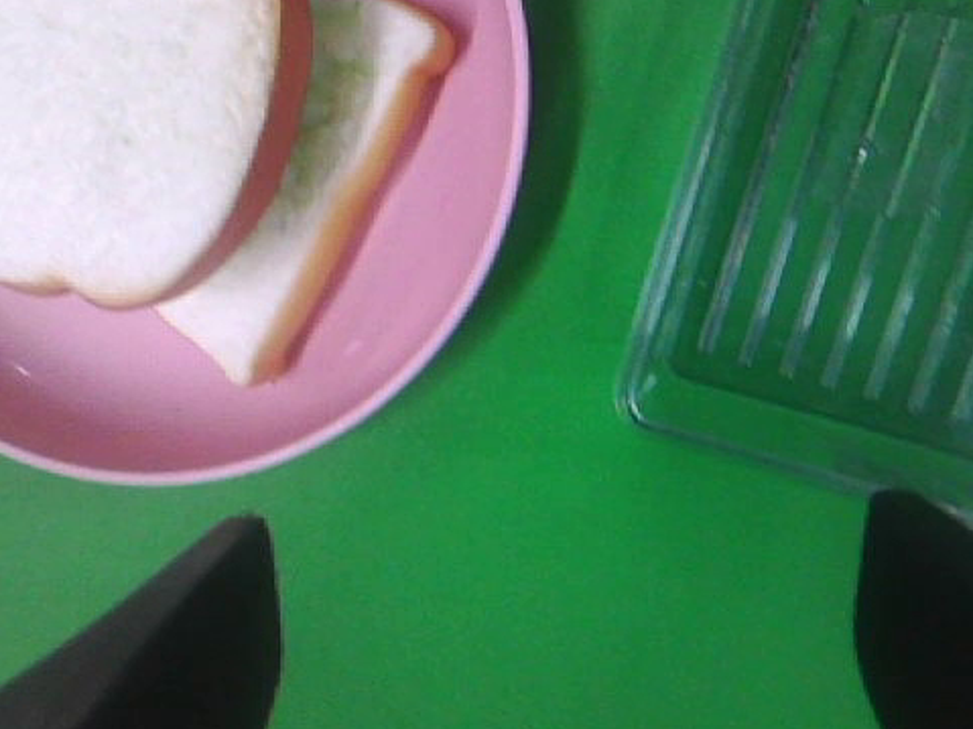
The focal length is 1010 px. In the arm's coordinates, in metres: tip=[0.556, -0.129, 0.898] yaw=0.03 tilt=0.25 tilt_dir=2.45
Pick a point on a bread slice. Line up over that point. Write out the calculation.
Bread slice: at (106, 25)
Going straight down, the gripper lands at: (647, 320)
Offset right in the image ~ -0.117 m
Offset up in the image ~ 0.072 m
Image right, in the arm's axes = (cos(yaw), sin(yaw)) = (cos(0.03), sin(0.03)) = (1.000, 0.030)
Image up, in the arm's axes = (-sin(yaw), cos(yaw)) = (-0.030, 1.000)
Move = offset right * image right + offset up * image up = -0.117 * (1.000, 0.030) + 0.072 * (-0.030, 1.000) = (-0.119, 0.068) m
Goal = tip + move = (0.556, -0.129) + (-0.119, 0.068) = (0.437, -0.061) m
Distance to move = sqrt((-0.119)**2 + 0.068**2) = 0.137 m
Lined up already (within 0.02 m)? 0.137 >= 0.02, so no
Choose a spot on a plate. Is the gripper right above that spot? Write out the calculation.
Plate: at (88, 392)
Going straight down, the gripper lands at: (647, 320)
Offset right in the image ~ -0.153 m
Offset up in the image ~ -0.024 m
Image right, in the arm's axes = (cos(yaw), sin(yaw)) = (cos(0.03), sin(0.03)) = (1.000, 0.030)
Image up, in the arm's axes = (-sin(yaw), cos(yaw)) = (-0.030, 1.000)
Move = offset right * image right + offset up * image up = -0.153 * (1.000, 0.030) + (-0.024) * (-0.030, 1.000) = (-0.152, -0.029) m
Goal = tip + move = (0.556, -0.129) + (-0.152, -0.029) = (0.404, -0.158) m
Distance to move = sqrt((-0.152)**2 + (-0.029)**2) = 0.155 m
Lined up (within 0.02 m)? 0.155 >= 0.02, so no
